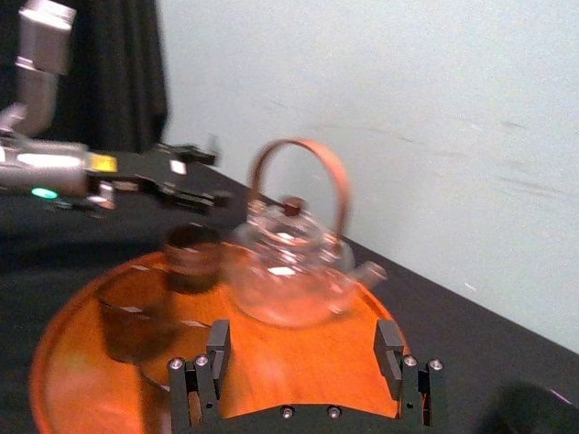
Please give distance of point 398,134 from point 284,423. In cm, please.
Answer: Approx. 46.6 centimeters
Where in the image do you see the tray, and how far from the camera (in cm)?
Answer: 79,337, 33.3 centimeters
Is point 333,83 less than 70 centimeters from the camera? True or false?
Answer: True
